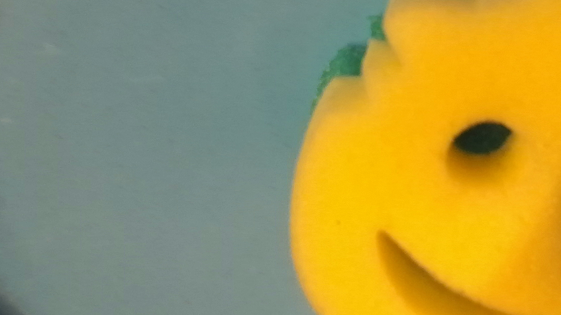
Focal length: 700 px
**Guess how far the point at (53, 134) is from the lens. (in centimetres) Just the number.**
19.5

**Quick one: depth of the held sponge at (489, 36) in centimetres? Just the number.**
13.2

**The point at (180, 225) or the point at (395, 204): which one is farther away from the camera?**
point at (180, 225)

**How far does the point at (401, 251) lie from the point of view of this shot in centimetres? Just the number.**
16.1

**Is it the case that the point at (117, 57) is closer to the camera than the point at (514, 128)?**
No.

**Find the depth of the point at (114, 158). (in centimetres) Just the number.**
19.8

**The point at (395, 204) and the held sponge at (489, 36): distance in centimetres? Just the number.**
4.0

